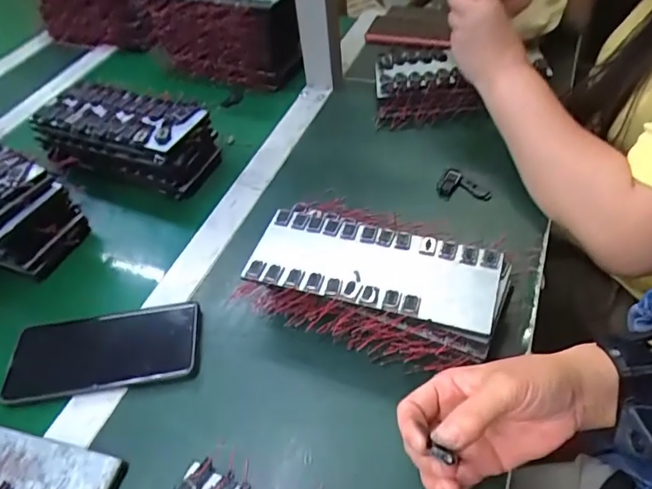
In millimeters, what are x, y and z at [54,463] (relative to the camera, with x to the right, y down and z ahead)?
(-201, 163, 379)

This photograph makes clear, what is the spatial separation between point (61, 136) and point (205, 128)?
0.537ft

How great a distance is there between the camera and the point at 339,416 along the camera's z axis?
0.397 metres

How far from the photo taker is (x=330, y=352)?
0.424 meters

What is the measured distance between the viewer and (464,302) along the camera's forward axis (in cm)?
38.4

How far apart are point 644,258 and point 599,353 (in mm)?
136

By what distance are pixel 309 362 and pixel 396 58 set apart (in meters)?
0.459

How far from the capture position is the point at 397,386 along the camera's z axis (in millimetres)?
400

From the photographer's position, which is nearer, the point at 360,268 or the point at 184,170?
the point at 360,268

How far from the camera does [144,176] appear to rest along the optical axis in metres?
0.574

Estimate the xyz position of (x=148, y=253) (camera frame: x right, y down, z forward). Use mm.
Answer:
(-226, 12, 647)

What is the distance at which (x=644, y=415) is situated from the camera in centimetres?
32.5

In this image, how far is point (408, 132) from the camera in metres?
0.634

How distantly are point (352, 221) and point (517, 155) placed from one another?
171 millimetres

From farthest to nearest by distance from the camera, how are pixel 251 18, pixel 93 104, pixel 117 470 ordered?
pixel 251 18 → pixel 93 104 → pixel 117 470

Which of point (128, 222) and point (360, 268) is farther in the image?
point (128, 222)

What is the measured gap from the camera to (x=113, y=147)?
1.853ft

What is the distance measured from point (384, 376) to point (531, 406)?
0.387ft

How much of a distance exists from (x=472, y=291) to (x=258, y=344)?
0.181 metres

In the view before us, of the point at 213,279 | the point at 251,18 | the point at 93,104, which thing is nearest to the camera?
the point at 213,279

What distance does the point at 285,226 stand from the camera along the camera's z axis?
0.453 metres

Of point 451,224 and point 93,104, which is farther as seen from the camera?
point 93,104

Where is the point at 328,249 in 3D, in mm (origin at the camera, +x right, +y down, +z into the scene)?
(2, 4, 432)
